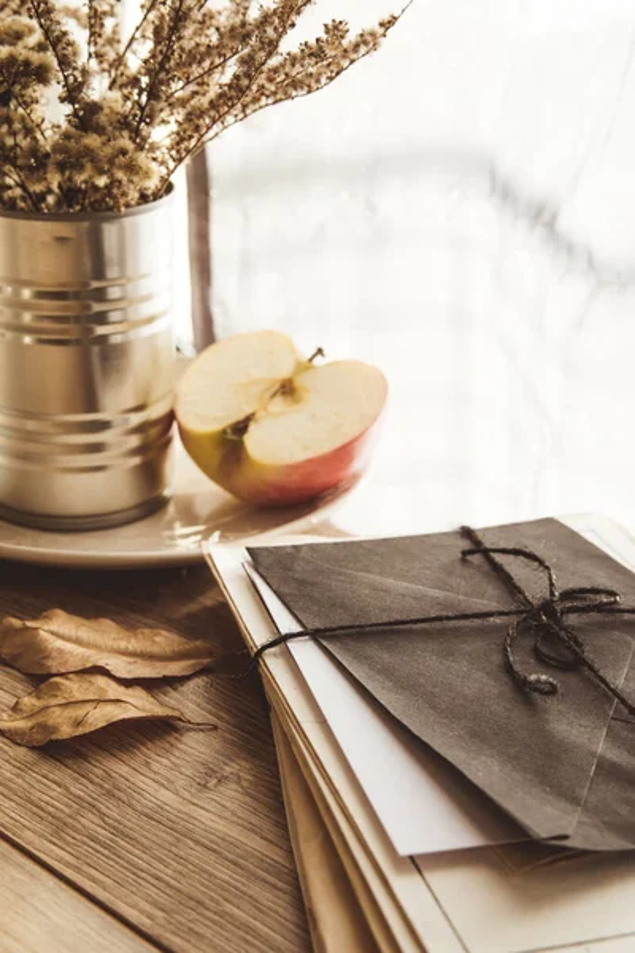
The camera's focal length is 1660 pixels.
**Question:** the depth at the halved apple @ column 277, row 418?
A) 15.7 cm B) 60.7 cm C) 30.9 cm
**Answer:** B

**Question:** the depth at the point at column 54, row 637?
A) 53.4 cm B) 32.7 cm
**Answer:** A

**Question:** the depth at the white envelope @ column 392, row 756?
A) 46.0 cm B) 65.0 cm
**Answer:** A

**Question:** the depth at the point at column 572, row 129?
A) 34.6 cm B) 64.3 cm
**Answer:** B

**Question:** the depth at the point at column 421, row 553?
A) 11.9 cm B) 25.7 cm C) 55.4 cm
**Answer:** C

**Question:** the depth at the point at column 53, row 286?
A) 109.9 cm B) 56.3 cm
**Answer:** B

